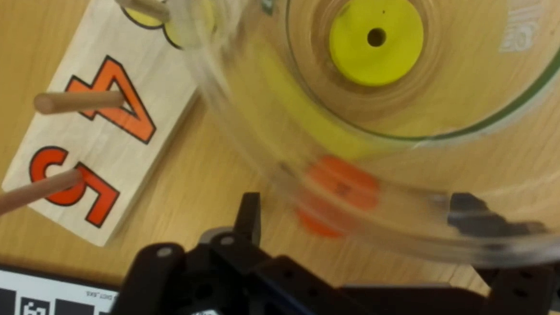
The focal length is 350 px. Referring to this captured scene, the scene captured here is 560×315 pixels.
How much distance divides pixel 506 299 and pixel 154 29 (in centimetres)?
14.7

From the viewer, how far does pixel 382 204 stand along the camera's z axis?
0.536ft

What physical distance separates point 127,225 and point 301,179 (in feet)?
0.291

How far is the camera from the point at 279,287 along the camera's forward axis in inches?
3.39

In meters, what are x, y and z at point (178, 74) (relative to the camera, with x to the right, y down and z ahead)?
(-0.042, -0.034, 0.147)

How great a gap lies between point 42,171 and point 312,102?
123 millimetres

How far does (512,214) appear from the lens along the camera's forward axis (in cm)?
16.0

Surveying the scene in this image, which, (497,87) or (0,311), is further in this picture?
(0,311)

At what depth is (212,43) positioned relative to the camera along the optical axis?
5.72 inches

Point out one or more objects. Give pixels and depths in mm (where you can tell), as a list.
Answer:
- clear cup [427,138]
- yellow disc [376,64]: 141 mm
- wooden peg stand [96,145]: 155 mm
- orange disc [339,191]: 164 mm

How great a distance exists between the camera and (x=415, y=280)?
0.171 metres

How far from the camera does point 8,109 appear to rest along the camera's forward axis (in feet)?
0.544

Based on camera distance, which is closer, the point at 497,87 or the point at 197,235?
the point at 497,87

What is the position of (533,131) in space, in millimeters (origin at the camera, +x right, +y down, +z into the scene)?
(112, -11, 152)

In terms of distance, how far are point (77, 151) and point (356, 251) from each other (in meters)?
0.135

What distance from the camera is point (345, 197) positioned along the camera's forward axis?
0.538 feet

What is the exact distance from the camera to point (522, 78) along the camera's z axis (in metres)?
0.148
